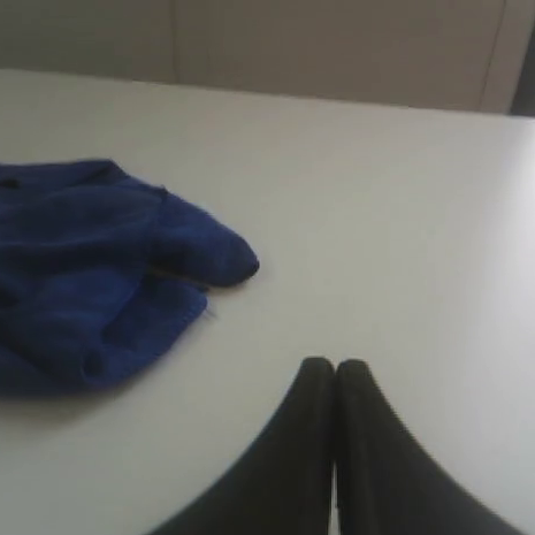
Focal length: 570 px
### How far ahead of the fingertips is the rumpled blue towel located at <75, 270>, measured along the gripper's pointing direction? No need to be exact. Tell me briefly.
About 25 centimetres, forward only.

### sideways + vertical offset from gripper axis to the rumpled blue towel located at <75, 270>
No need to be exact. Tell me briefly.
Move 17 centimetres left and 7 centimetres down.

